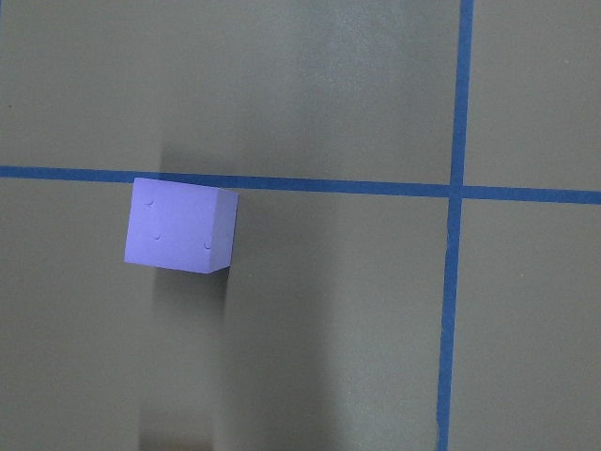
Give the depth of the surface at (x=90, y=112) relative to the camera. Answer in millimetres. 371 millimeters
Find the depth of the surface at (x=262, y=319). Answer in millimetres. 355 millimeters
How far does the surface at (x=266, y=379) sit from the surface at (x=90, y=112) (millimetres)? 270 millimeters
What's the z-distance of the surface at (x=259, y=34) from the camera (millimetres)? 359 millimeters
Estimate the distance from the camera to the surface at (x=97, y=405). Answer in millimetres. 367 millimeters
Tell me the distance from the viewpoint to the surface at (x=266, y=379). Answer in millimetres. 354 millimeters
